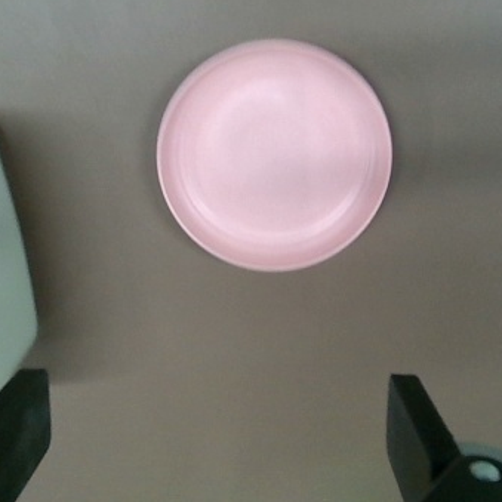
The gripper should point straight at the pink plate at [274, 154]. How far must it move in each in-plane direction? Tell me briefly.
About 0.026 m to the right and 0.062 m up.
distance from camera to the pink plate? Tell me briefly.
Maybe 0.504 m.
